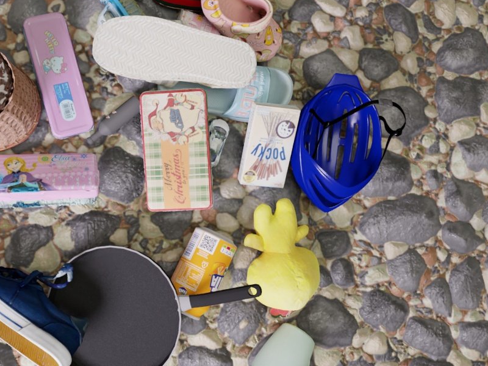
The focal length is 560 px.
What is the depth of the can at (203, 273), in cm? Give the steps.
Edge pixels: (222, 235), (183, 314)
Actual span across the line of sight ≈ 14.9 cm
Apparent span = √((222 − 183)² + (314 − 235)²) = 88 px
Distance from the camera = focal length × actual span ÷ apparent span = 560 × 14.9 ÷ 88 = 94.8 cm
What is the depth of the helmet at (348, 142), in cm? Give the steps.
Edge pixels: (389, 99), (317, 207)
Actual span across the line of sight ≈ 21.7 cm
Apparent span = √((389 − 317)² + (207 − 99)²) = 130 px
Distance from the camera = focal length × actual span ÷ apparent span = 560 × 21.7 ÷ 130 = 93.5 cm
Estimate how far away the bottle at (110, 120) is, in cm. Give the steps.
Edge pixels: (85, 144), (139, 102)
Actual span across the line of sight ≈ 11.8 cm
Apparent span = √((139 − 85)² + (144 − 102)²) = 68 px
Distance from the camera = focal length × actual span ÷ apparent span = 560 × 11.8 ÷ 68 = 97.2 cm
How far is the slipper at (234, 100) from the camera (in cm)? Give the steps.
Edge pixels: (158, 88), (293, 83)
Actual span across the line of sight ≈ 23.7 cm
Apparent span = √((293 − 158)² + (88 − 83)²) = 135 px
Distance from the camera = focal length × actual span ÷ apparent span = 560 × 23.7 ÷ 135 = 98.3 cm
